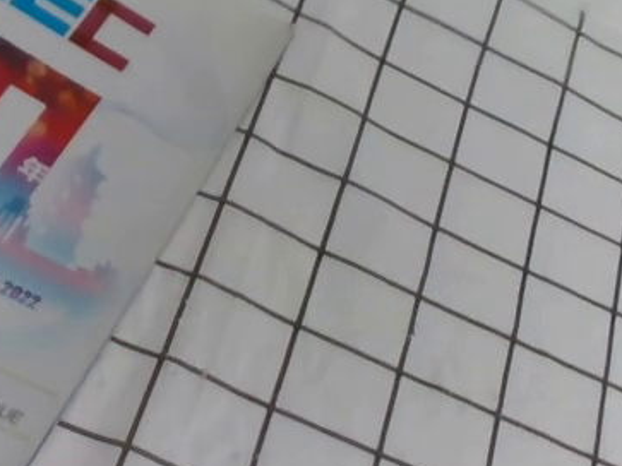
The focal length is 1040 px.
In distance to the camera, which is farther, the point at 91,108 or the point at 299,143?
the point at 299,143

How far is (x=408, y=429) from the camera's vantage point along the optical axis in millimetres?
424

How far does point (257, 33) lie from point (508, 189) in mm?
141

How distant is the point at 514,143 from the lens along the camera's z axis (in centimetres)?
52.8

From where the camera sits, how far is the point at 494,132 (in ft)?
1.723

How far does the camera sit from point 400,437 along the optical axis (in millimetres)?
421

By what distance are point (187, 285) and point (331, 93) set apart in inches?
5.15

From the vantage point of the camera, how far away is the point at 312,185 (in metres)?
0.466

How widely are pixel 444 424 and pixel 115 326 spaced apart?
14.4cm

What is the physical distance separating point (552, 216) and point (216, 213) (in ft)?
0.570

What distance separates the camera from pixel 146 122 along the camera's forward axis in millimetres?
441

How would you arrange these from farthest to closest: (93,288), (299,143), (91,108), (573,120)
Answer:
(573,120) > (299,143) > (91,108) > (93,288)

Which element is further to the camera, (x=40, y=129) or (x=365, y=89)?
(x=365, y=89)

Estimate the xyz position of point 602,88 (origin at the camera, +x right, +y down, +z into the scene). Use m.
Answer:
(0.154, -0.076, 0.571)

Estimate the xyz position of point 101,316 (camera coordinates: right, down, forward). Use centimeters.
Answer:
(-7.9, 3.1, 38.8)

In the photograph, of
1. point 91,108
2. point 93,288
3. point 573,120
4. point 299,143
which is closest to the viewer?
point 93,288

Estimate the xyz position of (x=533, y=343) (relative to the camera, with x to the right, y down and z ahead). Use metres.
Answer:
(0.100, 0.050, 0.471)

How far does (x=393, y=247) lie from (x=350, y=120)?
6.7cm

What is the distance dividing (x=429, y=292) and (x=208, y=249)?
10.3 centimetres

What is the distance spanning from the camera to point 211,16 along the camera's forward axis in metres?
0.485

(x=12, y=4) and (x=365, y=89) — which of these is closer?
(x=12, y=4)

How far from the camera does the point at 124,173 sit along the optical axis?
42.5 cm

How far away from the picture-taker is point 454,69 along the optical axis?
1.755 ft
